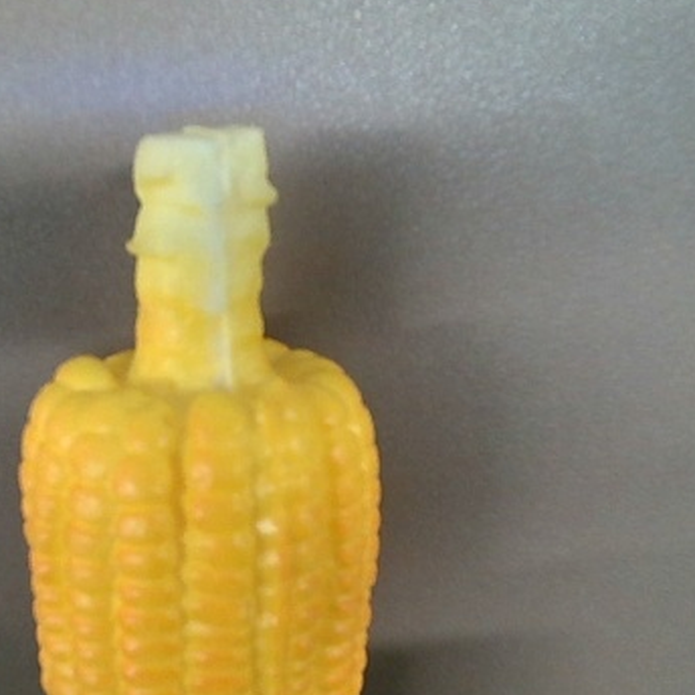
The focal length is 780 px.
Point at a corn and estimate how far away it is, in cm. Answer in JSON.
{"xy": [199, 463], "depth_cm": 9.3}
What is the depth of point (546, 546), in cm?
13.9
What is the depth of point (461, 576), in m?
0.141
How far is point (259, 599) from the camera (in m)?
0.097
